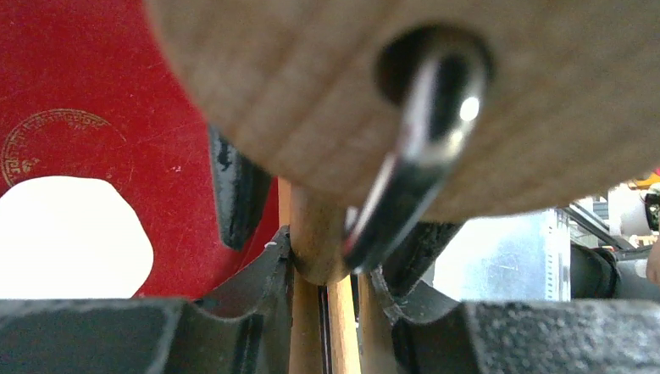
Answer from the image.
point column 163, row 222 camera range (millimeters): 269
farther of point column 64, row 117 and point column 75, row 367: point column 64, row 117
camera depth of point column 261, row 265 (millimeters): 102
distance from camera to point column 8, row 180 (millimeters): 218
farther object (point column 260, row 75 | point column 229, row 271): point column 229, row 271
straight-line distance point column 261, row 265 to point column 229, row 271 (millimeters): 209
